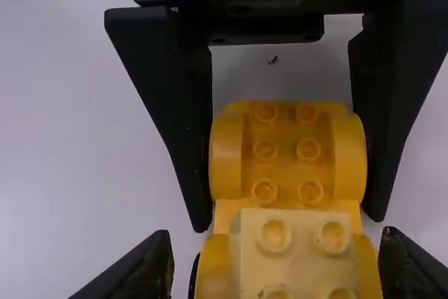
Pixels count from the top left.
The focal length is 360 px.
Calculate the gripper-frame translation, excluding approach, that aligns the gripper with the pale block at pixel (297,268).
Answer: Right: 0.5 cm, down: 0.0 cm.
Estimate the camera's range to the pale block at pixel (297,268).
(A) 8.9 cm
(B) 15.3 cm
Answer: (A)
